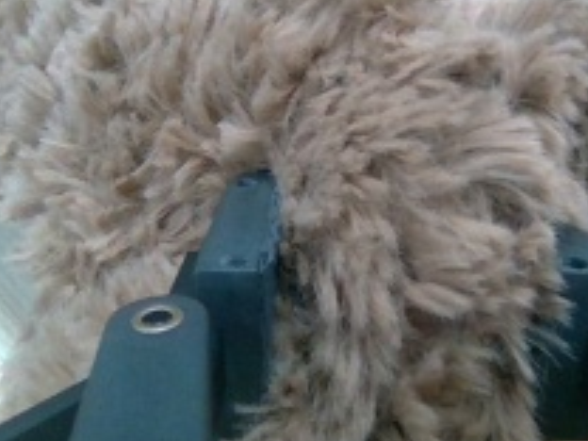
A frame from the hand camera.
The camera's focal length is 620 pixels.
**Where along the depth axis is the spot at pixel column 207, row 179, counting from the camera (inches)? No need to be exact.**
approx. 4 inches

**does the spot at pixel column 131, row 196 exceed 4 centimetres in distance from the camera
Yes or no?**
yes

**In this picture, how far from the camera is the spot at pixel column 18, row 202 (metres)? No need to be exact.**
approx. 0.11 metres

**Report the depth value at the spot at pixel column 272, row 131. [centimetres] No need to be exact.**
approx. 9 centimetres

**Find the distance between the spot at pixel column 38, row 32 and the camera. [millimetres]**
approx. 112 millimetres

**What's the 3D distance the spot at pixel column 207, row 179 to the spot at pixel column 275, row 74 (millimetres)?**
approx. 18 millimetres

